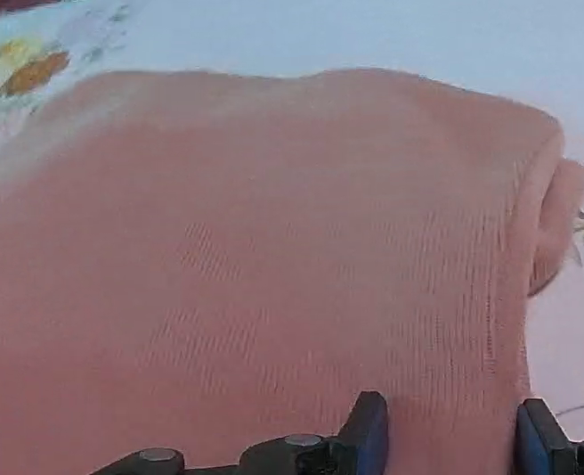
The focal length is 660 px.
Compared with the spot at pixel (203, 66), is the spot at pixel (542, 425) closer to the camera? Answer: yes
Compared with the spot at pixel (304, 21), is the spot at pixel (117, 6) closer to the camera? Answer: no
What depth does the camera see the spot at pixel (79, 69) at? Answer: approximately 339 mm
